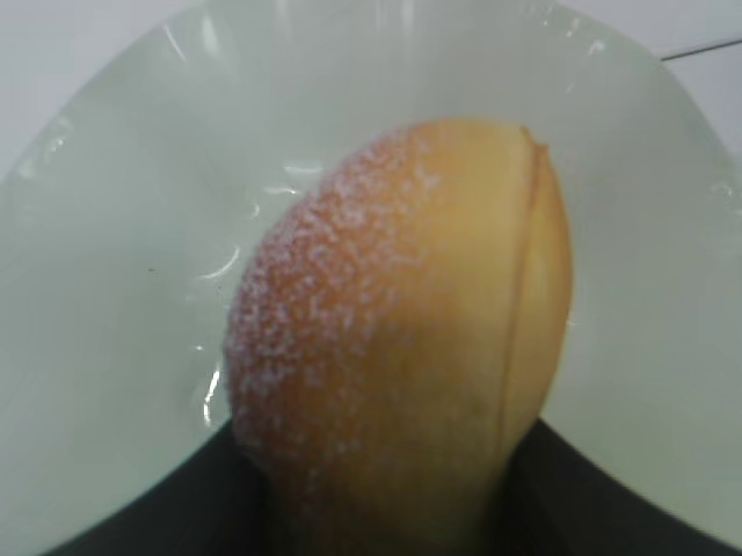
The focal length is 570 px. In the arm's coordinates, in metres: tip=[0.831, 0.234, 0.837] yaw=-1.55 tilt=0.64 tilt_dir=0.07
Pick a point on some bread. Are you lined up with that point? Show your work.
Bread: pixel (407, 336)
Where the gripper would land if it went straight down: (382, 409)
Offset right in the image ≈ 0.005 m
Offset up in the image ≈ 0.010 m
Image right, in the arm's axes = (cos(yaw), sin(yaw)) = (cos(-1.55), sin(-1.55)) = (0.021, -1.000)
Image up, in the arm's axes = (-sin(yaw), cos(yaw)) = (1.000, 0.021)
Move = offset right × image right + offset up × image up = 0.005 × (0.021, -1.000) + 0.010 × (1.000, 0.021) = (0.010, -0.005) m
New position = tip + move = (0.831, 0.234) + (0.010, -0.005) = (0.841, 0.229) m
Length of the move = √(0.010² + (-0.005)²) = 0.011 m
Lined up (within 0.02 m)? 0.011 < 0.02, so yes
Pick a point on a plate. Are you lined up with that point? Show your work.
Plate: pixel (104, 265)
Where the gripper would land if it went straight down: (382, 409)
Offset right in the image ≈ -0.083 m
Offset up in the image ≈ 0.042 m
Image right, in the arm's axes = (cos(yaw), sin(yaw)) = (cos(-1.55), sin(-1.55)) = (0.021, -1.000)
Image up, in the arm's axes = (-sin(yaw), cos(yaw)) = (1.000, 0.021)
Move = offset right × image right + offset up × image up = -0.083 × (0.021, -1.000) + 0.042 × (1.000, 0.021) = (0.040, 0.084) m
New position = tip + move = (0.831, 0.234) + (0.040, 0.084) = (0.871, 0.318) m
Length of the move = √(0.040² + 0.084²) = 0.093 m
Lined up (within 0.02 m)? 0.093 ≥ 0.02, so no
